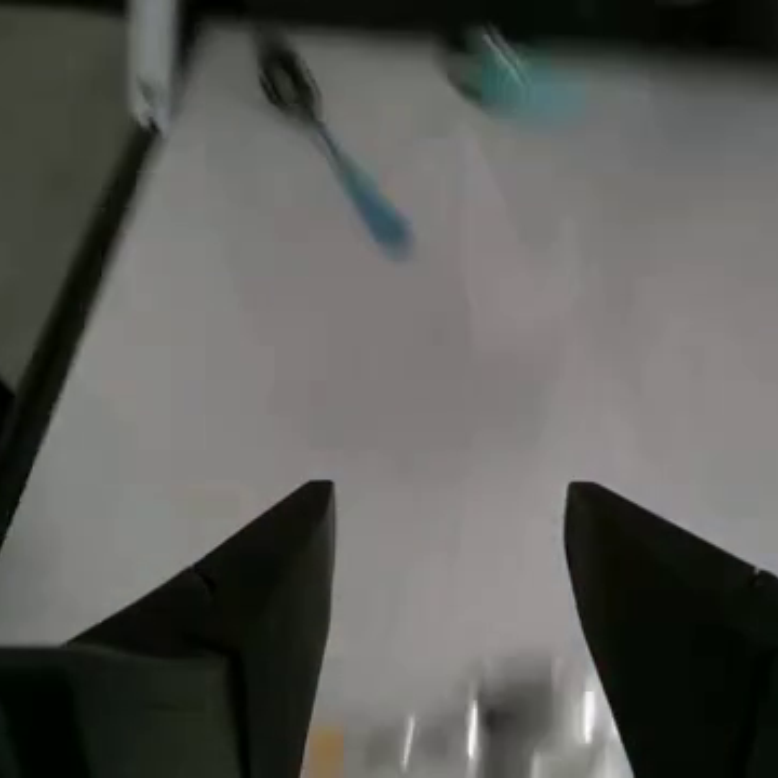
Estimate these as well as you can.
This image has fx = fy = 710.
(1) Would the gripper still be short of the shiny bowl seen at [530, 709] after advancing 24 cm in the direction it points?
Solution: no
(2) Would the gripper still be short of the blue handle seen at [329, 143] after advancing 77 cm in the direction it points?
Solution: no
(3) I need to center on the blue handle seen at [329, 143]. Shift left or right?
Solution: Left, I think.
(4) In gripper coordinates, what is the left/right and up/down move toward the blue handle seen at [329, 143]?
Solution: The gripper should go 4.2 cm to the left and 4.8 cm up.
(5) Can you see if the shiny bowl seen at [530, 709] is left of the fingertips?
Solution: no
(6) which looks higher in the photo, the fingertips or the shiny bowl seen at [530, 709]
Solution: In the photo, the fingertips appear higher than the shiny bowl seen at [530, 709].
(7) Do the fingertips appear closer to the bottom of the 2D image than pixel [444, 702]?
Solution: No.
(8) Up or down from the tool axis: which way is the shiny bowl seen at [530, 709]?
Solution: In the gripper frame, the vertical direction toward the shiny bowl seen at [530, 709] is down.
